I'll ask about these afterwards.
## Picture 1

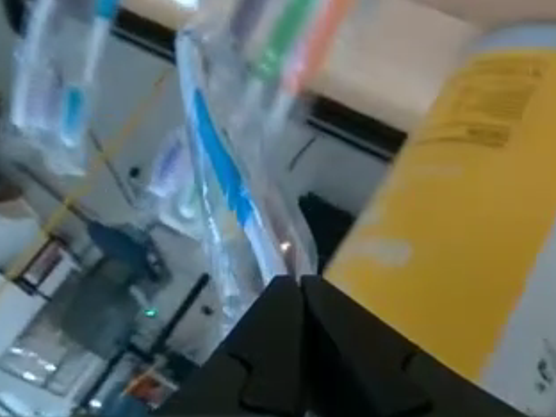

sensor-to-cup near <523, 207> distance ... 223 millimeters
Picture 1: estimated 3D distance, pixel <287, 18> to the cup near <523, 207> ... 113 millimeters
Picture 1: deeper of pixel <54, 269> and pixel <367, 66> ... pixel <54, 269>
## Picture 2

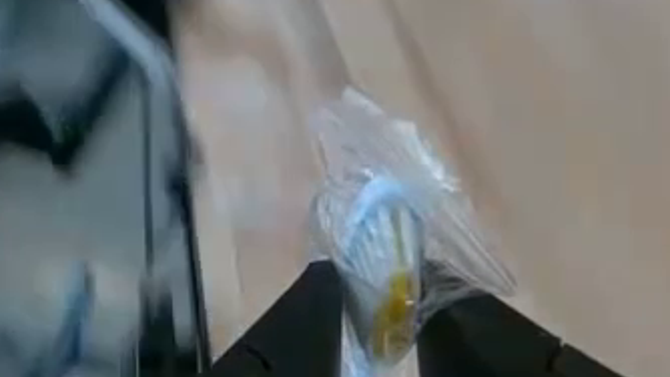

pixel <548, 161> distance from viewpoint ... 257 millimeters
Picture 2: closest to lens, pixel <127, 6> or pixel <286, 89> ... pixel <286, 89>
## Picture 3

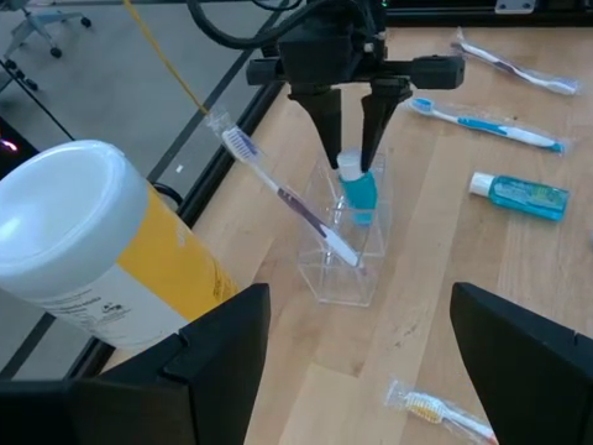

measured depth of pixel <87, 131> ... 2361 millimeters
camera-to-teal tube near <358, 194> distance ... 384 millimeters
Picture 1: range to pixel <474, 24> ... 295 millimeters
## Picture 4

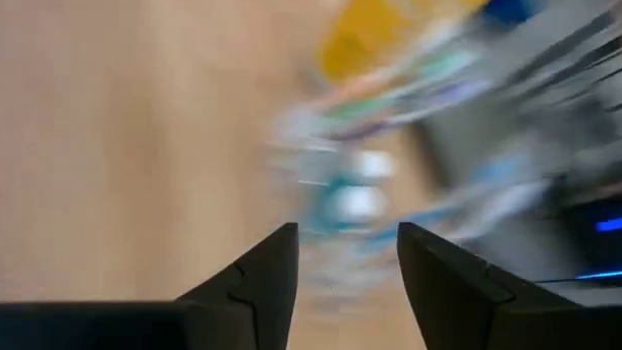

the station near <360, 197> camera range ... 230 millimeters
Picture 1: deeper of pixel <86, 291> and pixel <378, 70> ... pixel <86, 291>
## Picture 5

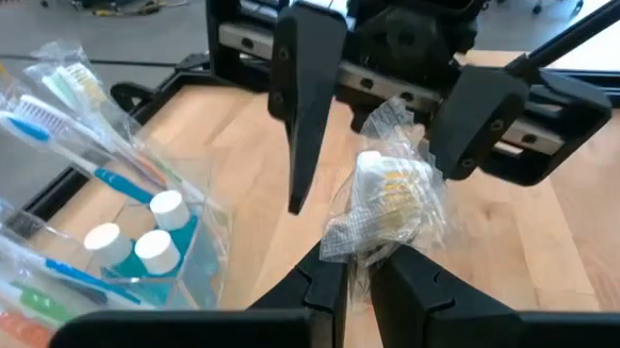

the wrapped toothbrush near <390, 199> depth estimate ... 88 millimeters
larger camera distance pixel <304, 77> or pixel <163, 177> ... pixel <163, 177>
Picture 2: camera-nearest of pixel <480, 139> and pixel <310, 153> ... pixel <480, 139>
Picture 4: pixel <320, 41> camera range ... 361 millimeters
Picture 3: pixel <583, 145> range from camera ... 409 millimeters
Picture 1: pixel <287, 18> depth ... 213 millimeters
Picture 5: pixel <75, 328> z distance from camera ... 37 millimeters
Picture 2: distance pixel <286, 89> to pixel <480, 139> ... 187 millimeters
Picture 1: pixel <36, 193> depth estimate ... 3930 millimeters
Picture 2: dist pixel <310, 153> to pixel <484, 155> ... 136 millimeters
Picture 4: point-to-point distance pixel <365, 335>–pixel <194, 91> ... 274 millimeters
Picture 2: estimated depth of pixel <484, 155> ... 284 millimeters
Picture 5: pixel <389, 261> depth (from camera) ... 81 millimeters
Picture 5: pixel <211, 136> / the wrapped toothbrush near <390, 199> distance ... 419 millimeters
